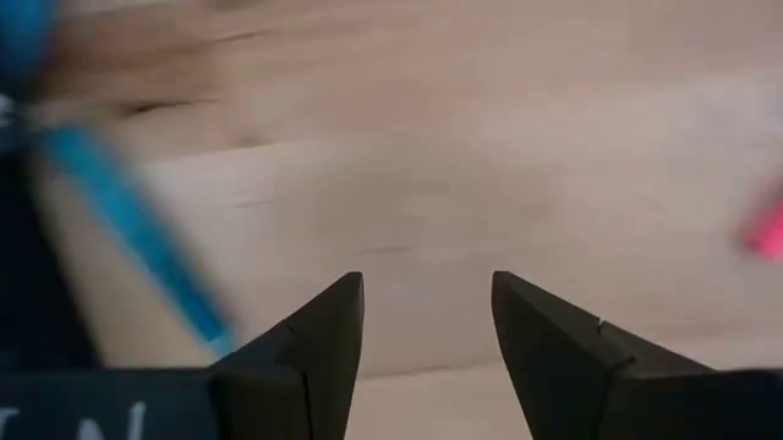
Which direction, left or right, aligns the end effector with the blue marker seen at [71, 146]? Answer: The blue marker seen at [71, 146]? left.
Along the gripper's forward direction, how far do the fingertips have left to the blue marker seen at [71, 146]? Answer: 35 mm or so.
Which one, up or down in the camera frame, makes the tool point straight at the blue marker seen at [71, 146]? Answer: Up from the camera's view.
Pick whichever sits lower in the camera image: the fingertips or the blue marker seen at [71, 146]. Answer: In the camera image, the fingertips appear lower than the blue marker seen at [71, 146].
